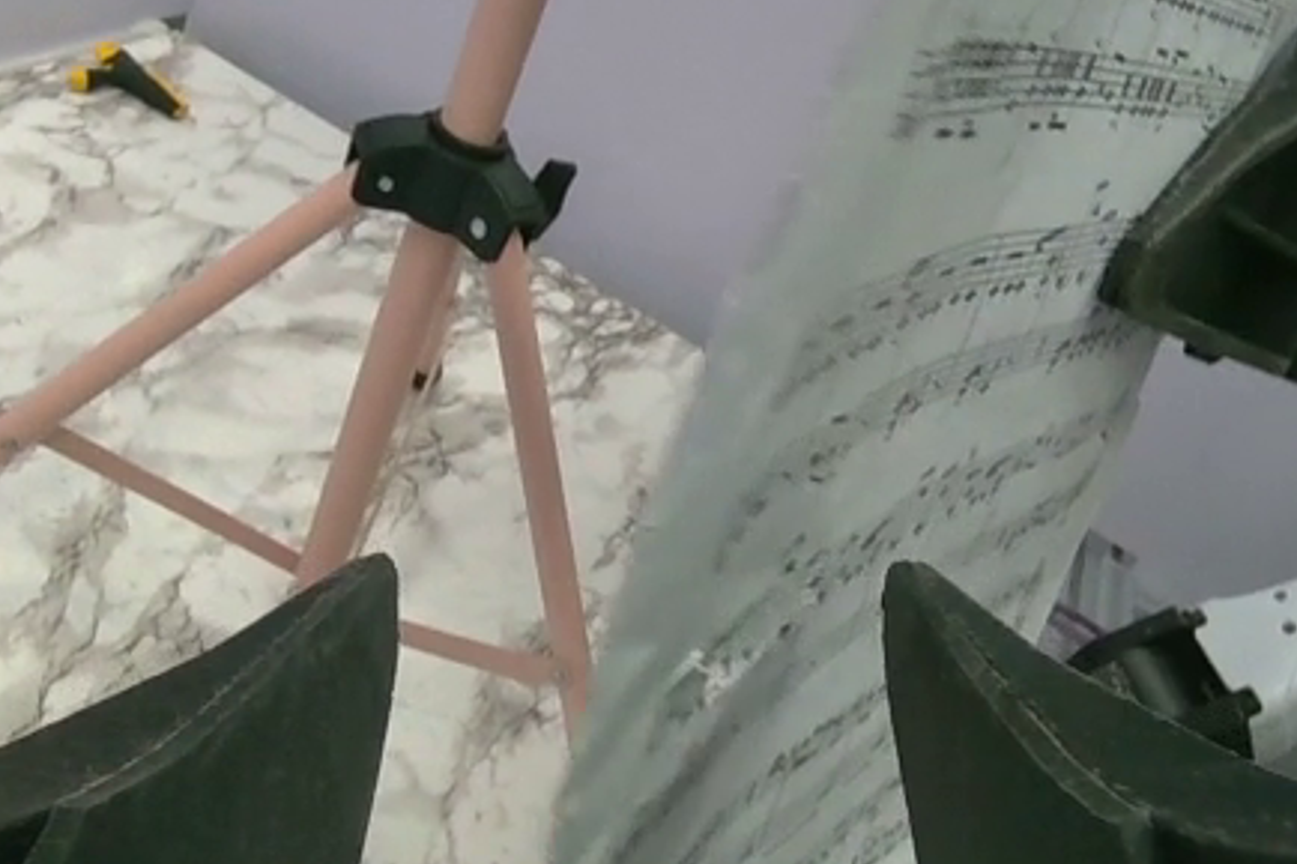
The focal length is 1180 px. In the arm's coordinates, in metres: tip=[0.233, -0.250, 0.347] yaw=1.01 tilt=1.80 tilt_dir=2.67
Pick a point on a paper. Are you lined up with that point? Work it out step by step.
Paper: at (924, 387)
Going straight down, the gripper lands: below the image
Gap right in the image ≈ 0.029 m
Gap up in the image ≈ 0.020 m
Image right, in the arm's axes = (cos(yaw), sin(yaw)) = (cos(1.01), sin(1.01)) = (0.532, 0.847)
Image up, in the arm's axes = (-sin(yaw), cos(yaw)) = (-0.847, 0.532)
Move = gap right × image right + gap up × image up = 0.029 × (0.532, 0.847) + 0.020 × (-0.847, 0.532) = (-0.002, 0.035) m
Target = tip + move = (0.233, -0.250) + (-0.002, 0.035) = (0.231, -0.215) m
Distance to move = √((-0.002)² + 0.035²) = 0.035 m
Lined up (within 0.02 m)? 0.035 ≥ 0.02, so no
